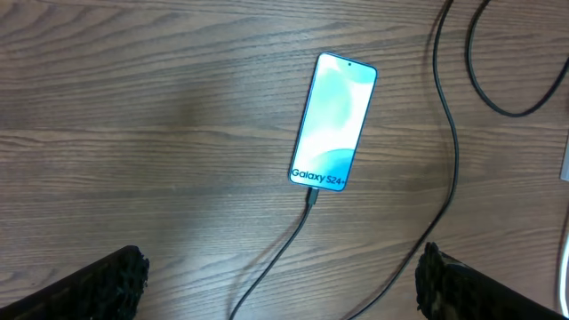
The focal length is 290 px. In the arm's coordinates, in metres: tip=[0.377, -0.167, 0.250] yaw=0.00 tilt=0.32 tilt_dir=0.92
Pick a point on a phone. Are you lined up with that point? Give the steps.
Phone: pixel (344, 78)
Spot straight below the gripper: (241, 146)
Error right in the image ≈ 0.120 m
Error up in the image ≈ 0.080 m
Image right, in the arm's axes = (cos(yaw), sin(yaw)) = (cos(0.00), sin(0.00)) = (1.000, 0.000)
Image up, in the arm's axes = (-sin(yaw), cos(yaw)) = (0.000, 1.000)
Move = error right × image right + error up × image up = 0.120 × (1.000, 0.000) + 0.080 × (0.000, 1.000) = (0.120, 0.080) m
Goal = tip + move = (0.377, -0.167) + (0.120, 0.080) = (0.497, -0.087) m
Distance to move = √(0.120² + 0.080²) = 0.144 m
Lined up (within 0.02 m)? 0.144 ≥ 0.02, so no
